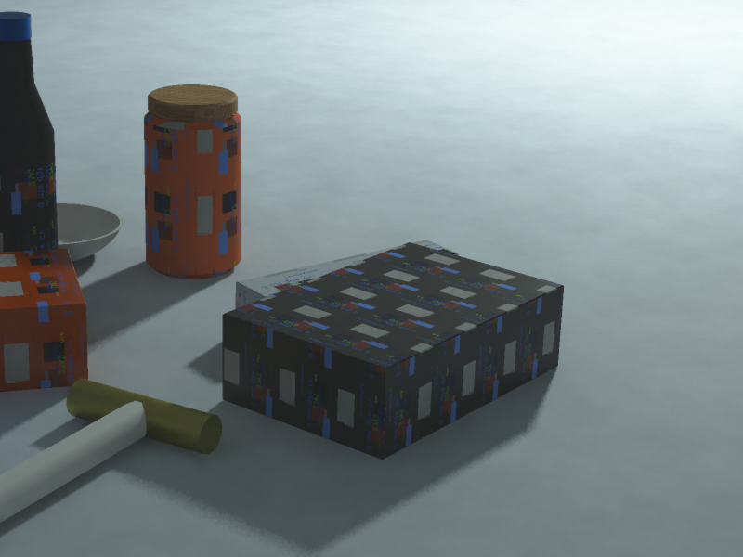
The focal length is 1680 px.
Question: Which is at less depth: the jar near (x=192, y=181) or the hammer near (x=104, y=439)?
Answer: the hammer

Question: the depth at the box near (x=391, y=346), in metres?
Answer: 1.13 meters

Question: Can you tell how far the surface at (x=32, y=235) is from the camera, in metres?
Answer: 1.34 meters

Question: Judging from the image, how far is the hammer near (x=104, y=439) from the jar near (x=192, y=181), in metres?
Answer: 0.36 meters

Question: Along the viewing direction, how far away is the surface at (x=113, y=182), in metres?
Answer: 1.69 meters

Question: Which object lies further away from the lens, the surface at (x=540, y=55) or the surface at (x=197, y=276)?
Answer: the surface at (x=540, y=55)

Question: Tell me the distance between the surface at (x=197, y=276) and the box near (x=391, y=346). In metres, please.
Answer: 0.34 meters

